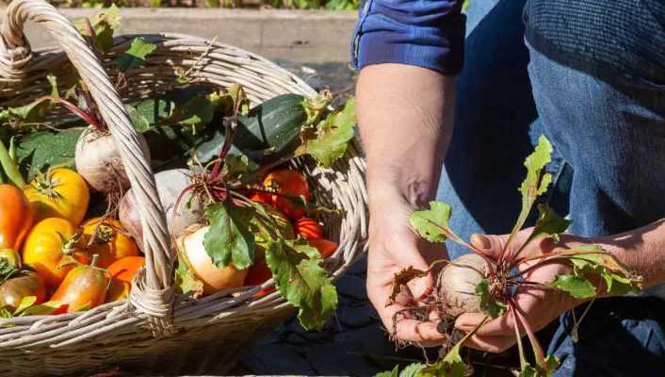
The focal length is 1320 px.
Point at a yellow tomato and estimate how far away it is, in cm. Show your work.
Location: (53, 250)
Edges: (49, 286), (56, 218)
Span in the image = sqrt((56 - 49)^2 + (286 - 218)^2) = 68 px
Physical span: about 6.9 cm
Depth = focal length * physical span / span in the image = 1320 * 6.9 / 68 = 133.9 cm
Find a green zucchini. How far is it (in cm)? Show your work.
Location: (277, 124)
Edges: (237, 147), (329, 96)
Span in the image = sqrt((329 - 237)^2 + (147 - 96)^2) = 105 px
Physical span: about 11.4 cm
Depth = focal length * physical span / span in the image = 1320 * 11.4 / 105 = 143.3 cm
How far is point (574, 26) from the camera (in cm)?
120.1
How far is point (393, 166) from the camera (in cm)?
121.1
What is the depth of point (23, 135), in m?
1.489
